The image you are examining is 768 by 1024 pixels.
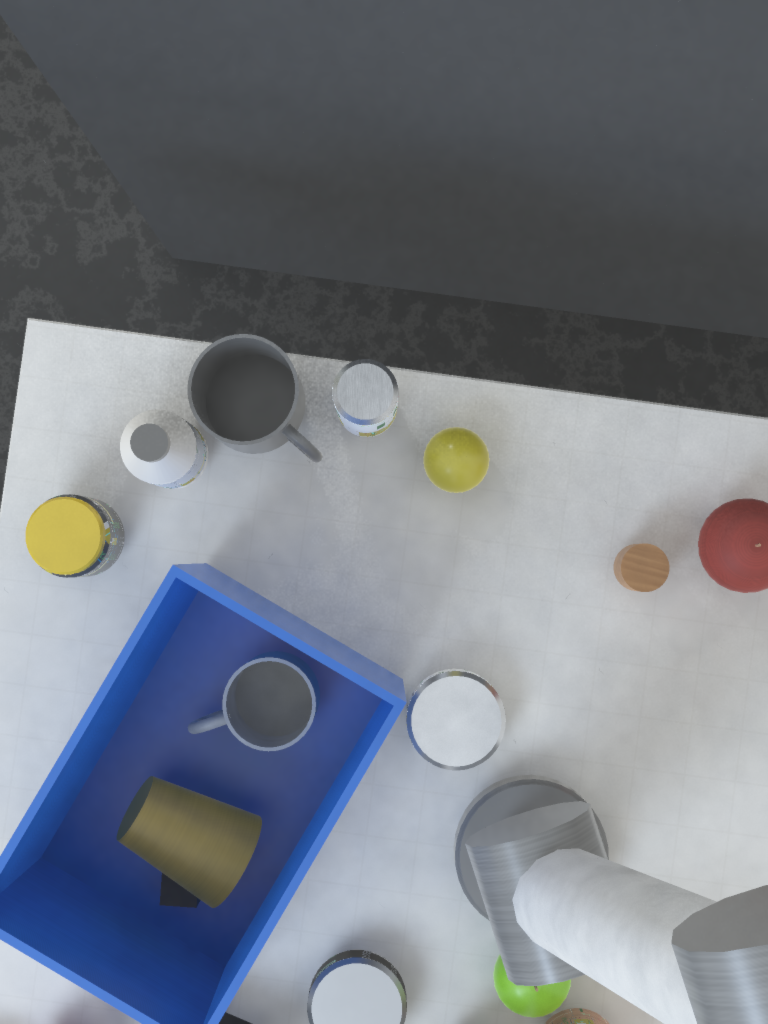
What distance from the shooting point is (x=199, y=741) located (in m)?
1.366

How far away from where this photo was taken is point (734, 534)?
130.4 centimetres

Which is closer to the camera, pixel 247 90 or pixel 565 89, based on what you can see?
pixel 565 89

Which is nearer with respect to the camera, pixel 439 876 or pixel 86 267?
pixel 439 876

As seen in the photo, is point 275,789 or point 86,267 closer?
point 275,789

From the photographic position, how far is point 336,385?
1.245m

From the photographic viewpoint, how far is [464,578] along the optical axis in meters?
1.374

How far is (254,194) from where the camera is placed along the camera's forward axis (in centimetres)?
171.9

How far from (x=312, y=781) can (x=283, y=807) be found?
34 millimetres

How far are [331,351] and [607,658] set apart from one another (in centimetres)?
93.2

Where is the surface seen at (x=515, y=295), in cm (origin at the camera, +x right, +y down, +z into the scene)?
(17.8, -29.4, 212.5)

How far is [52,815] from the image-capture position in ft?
4.141

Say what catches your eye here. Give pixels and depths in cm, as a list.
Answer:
- cylinder (641, 567): 133.1 cm
- jar (74, 536): 127.7 cm

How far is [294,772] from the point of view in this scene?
1.366m

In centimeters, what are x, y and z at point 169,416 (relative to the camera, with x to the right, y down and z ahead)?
(-17.4, -7.7, 126.9)

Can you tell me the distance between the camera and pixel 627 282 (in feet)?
6.331

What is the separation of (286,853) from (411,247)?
823 mm

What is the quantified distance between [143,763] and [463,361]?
3.230 ft
